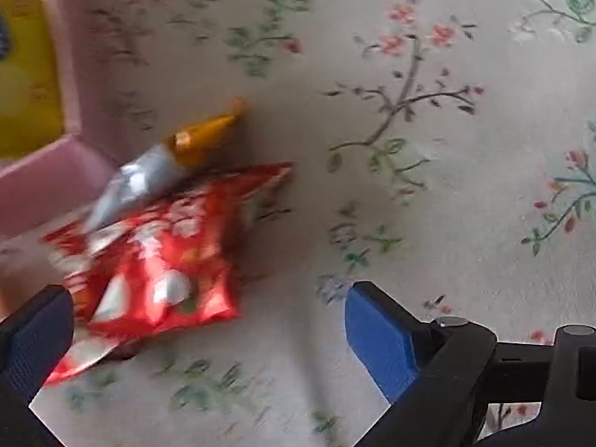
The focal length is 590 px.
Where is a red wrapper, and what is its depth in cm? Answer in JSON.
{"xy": [159, 271], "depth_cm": 17.2}
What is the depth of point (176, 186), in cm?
18.5
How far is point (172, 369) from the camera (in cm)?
19.0
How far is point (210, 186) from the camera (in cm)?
18.3
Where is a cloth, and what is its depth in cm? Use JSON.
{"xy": [523, 120], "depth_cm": 17.4}
